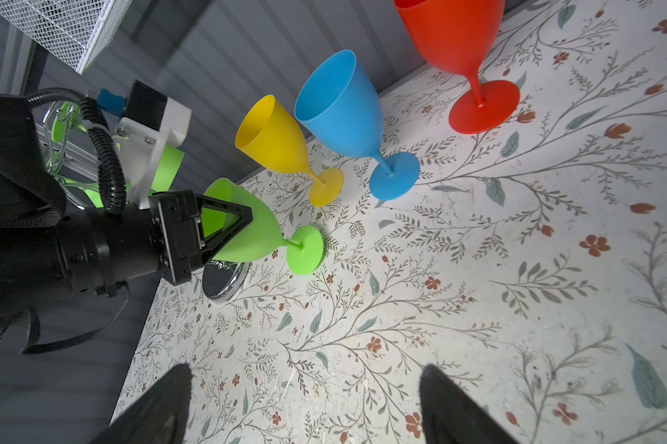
Is the red plastic goblet at pixel [452, 28] neither left of the centre nor in the exact middle of the photo?
=> yes
If this photo were flipped upside down, would the red plastic goblet at pixel [452, 28] appear below the blue plastic goblet at pixel [337, 106]?
=> yes
After rotating the picture half a turn, is the red plastic goblet at pixel [452, 28] on the left or right of the yellow plastic goblet at pixel [270, 139]?
=> left
